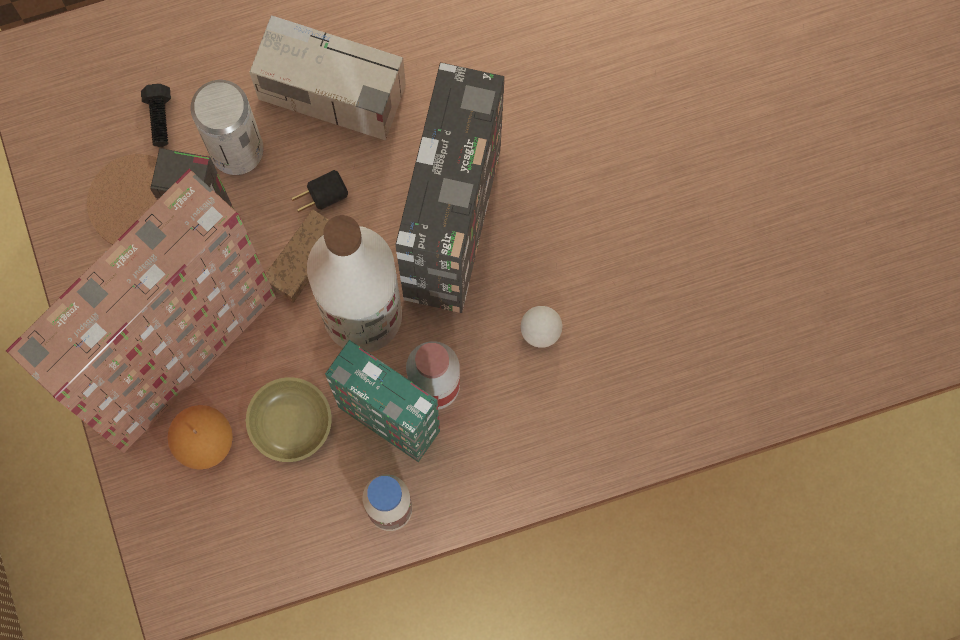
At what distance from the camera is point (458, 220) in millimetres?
1583

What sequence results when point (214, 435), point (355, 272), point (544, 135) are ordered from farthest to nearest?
point (544, 135) → point (214, 435) → point (355, 272)

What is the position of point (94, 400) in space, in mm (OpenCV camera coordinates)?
(-322, 67, 1549)

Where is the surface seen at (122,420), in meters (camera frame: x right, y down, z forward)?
(-0.321, 0.090, 1.664)

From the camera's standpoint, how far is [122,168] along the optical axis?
1.808 meters

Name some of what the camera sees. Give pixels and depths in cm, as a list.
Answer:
- plug [325, 190]: 178.5 cm

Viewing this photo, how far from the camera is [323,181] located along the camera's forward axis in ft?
5.862

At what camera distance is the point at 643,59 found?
1.840m

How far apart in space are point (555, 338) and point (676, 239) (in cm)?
16.1

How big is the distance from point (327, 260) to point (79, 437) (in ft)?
3.861

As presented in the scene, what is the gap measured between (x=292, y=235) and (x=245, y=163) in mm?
83

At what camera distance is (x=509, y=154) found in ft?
5.964

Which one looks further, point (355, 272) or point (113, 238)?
point (113, 238)

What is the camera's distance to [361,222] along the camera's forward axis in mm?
1802

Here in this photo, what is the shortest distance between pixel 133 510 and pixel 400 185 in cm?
40.3

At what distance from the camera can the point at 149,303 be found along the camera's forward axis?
1.476 meters

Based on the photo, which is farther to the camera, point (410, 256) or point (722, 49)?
point (722, 49)

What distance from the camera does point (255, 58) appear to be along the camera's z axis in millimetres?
1754
